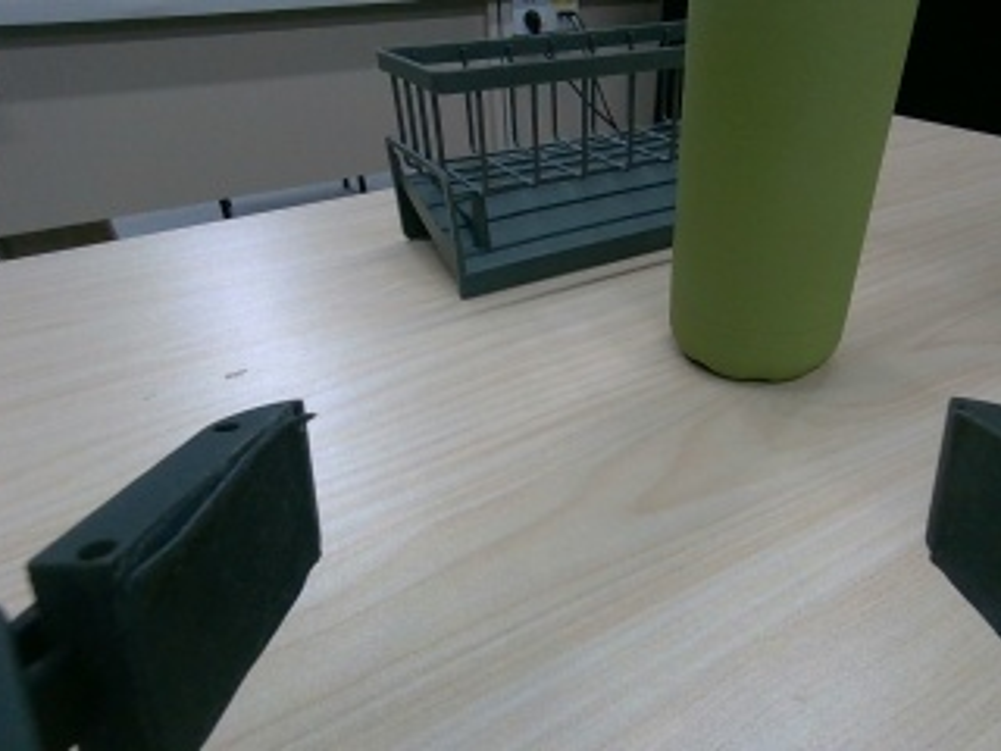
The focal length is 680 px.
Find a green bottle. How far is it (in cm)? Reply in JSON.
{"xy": [792, 61], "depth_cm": 19.8}
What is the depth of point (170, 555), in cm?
6.2
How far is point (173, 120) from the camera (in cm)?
134.3
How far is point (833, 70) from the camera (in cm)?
19.9
